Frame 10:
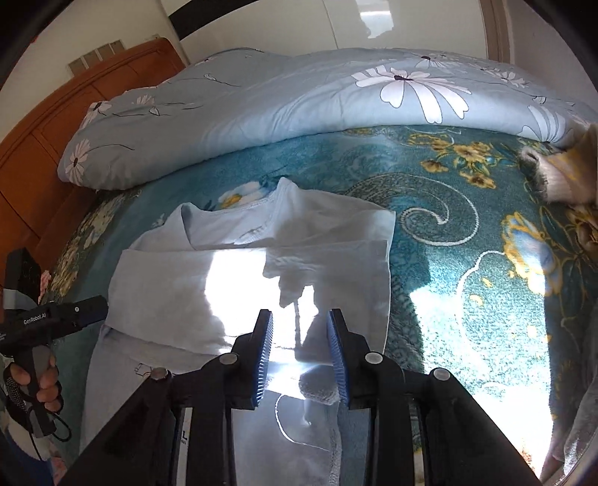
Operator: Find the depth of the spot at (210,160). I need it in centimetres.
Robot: 39.6 cm
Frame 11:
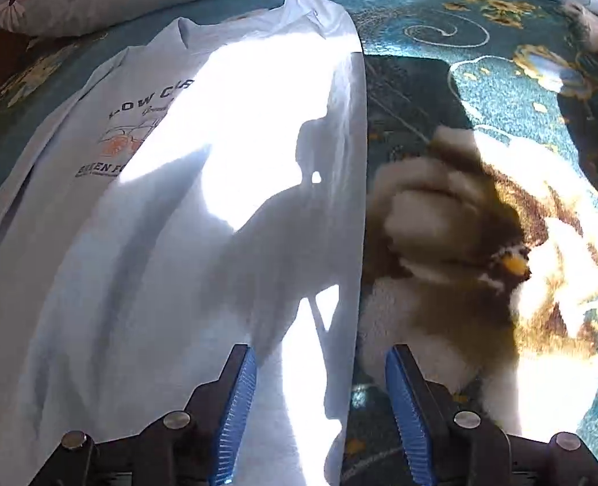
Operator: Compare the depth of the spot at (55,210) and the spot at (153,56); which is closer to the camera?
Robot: the spot at (55,210)
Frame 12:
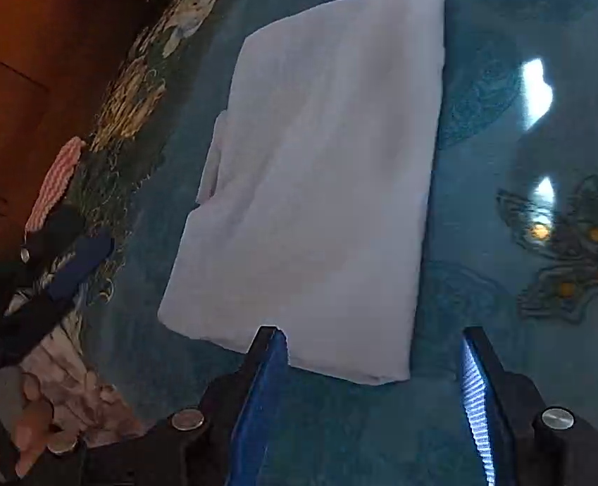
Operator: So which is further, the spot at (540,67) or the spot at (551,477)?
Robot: the spot at (540,67)
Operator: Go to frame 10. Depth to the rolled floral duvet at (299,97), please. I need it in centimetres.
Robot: 29.9 cm
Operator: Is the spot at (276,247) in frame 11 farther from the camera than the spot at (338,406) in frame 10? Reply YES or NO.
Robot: YES
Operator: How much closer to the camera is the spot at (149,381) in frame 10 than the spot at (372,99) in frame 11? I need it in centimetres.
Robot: 15.4 cm
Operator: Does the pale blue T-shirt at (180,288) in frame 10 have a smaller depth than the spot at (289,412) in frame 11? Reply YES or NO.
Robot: NO
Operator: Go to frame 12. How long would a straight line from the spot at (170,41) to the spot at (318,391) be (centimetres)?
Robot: 69.3 cm
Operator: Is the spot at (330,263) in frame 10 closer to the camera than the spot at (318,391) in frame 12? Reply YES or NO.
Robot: YES
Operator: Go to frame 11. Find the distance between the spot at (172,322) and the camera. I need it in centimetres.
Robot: 14.5 cm
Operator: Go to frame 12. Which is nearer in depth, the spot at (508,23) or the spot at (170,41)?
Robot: the spot at (508,23)
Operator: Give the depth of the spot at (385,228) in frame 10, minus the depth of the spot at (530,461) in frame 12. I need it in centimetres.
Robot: 10.2 cm
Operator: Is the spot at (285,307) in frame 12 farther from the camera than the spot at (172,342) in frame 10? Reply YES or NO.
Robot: YES
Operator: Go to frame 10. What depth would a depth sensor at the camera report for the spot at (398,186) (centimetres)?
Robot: 20.7 cm
